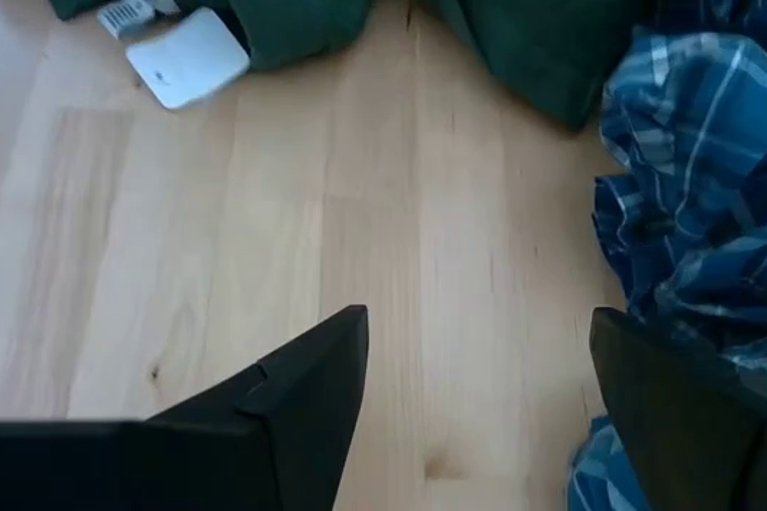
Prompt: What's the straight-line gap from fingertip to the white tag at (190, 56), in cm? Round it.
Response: About 22 cm.

